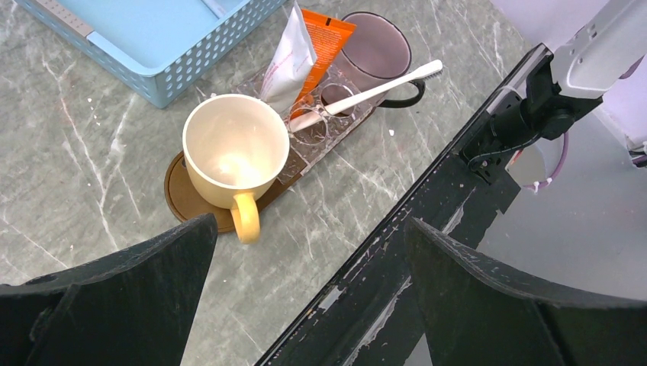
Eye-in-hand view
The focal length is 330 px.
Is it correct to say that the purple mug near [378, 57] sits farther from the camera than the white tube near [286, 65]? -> Yes.
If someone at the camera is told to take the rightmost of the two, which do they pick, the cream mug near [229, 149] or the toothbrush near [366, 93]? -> The toothbrush.
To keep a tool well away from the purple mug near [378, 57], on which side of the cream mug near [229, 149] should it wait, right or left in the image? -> Left.
